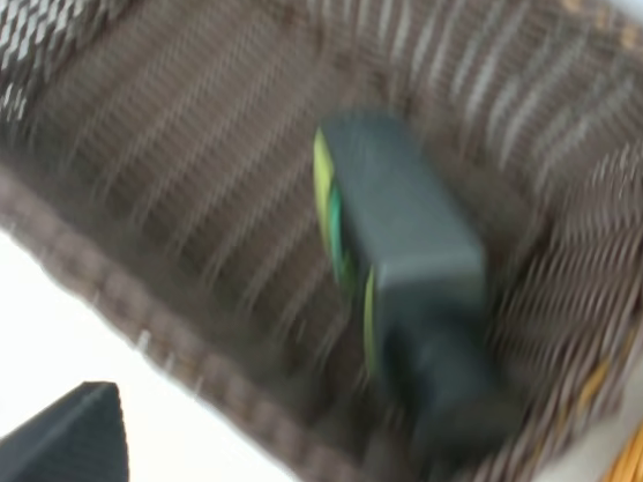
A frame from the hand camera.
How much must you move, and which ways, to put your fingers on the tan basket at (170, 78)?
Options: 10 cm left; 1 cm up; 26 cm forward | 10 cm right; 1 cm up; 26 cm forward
10 cm left; 1 cm up; 26 cm forward
